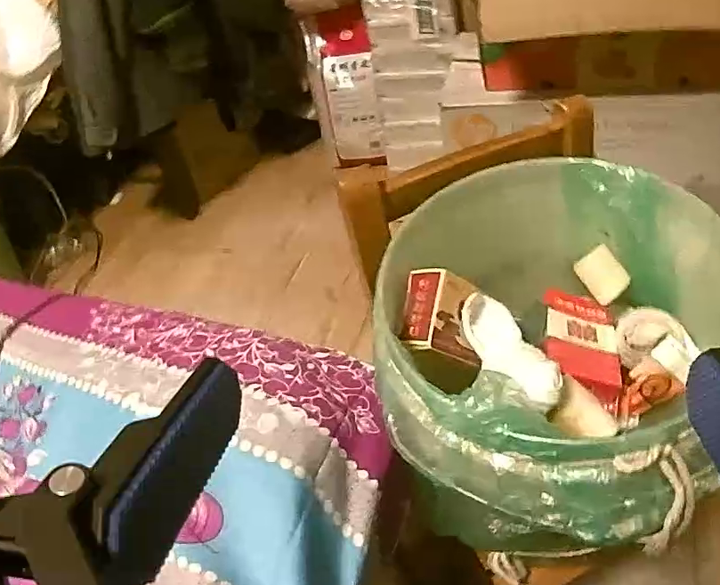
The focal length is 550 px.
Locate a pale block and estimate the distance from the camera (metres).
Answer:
(601, 272), 0.396 metres

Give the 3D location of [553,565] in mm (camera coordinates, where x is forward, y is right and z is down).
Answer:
(425, 158, 252)

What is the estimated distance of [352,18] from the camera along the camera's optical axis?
4.028 feet

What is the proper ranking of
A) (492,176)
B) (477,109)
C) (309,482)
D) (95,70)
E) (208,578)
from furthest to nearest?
(95,70), (477,109), (492,176), (309,482), (208,578)

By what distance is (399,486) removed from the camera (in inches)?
13.27

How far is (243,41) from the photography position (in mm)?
1194

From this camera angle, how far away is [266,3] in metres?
1.15

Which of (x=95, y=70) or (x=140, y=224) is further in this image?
(x=140, y=224)

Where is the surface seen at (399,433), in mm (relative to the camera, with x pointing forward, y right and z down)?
(308, 20, 81)

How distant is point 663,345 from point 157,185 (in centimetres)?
161.0

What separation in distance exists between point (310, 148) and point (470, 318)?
1363 millimetres

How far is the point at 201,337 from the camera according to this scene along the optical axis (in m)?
0.38

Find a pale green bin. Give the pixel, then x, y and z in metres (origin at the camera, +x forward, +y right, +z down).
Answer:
(683, 222), at (0.347, 0.236, -0.047)

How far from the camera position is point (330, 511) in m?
0.29

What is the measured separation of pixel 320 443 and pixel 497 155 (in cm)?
29.8

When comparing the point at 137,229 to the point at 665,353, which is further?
the point at 137,229

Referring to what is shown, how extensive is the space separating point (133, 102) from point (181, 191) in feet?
1.28

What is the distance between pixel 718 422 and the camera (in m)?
0.09

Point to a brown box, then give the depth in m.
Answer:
[434, 311], 0.344 m

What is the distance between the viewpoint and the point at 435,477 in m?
0.29
